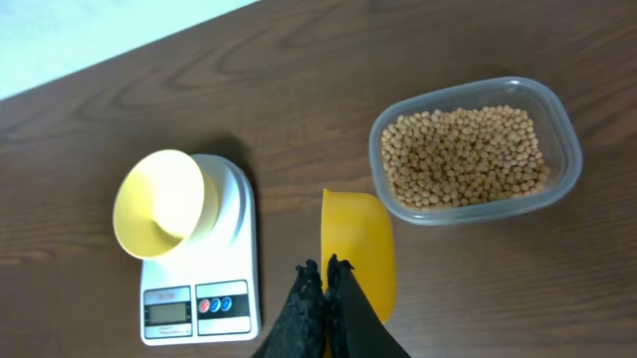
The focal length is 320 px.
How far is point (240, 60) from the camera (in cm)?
48.4
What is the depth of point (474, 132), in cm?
31.0
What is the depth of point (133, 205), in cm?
37.2
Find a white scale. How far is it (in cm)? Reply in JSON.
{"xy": [200, 284], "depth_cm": 36.7}
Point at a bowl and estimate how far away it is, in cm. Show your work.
Position in the image: (519, 92)
Edges: (461, 86), (488, 220)
Apparent span = √((488 - 461)² + (220 - 86)²) = 137 px
True span ≈ 12.2 cm
Distance from the camera = focal length · true span / apparent span = 320 · 12.2 / 137 = 28.5 cm
